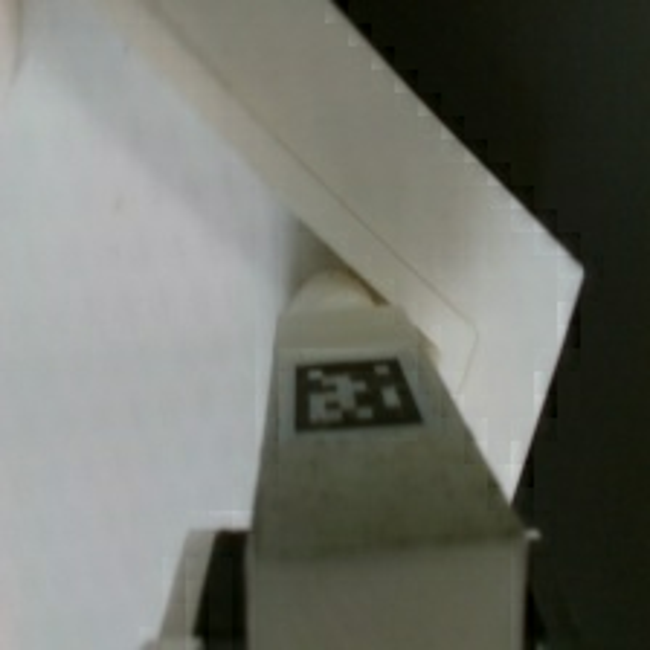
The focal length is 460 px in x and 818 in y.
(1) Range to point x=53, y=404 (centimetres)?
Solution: That's 14 centimetres.
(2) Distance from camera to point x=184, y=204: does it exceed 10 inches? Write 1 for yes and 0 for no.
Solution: 0
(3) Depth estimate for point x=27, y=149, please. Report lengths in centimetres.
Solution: The depth is 13 centimetres.
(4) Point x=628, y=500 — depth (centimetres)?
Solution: 16 centimetres.
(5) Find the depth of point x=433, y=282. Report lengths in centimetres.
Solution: That's 11 centimetres.
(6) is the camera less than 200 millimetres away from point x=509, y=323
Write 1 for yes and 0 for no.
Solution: 1
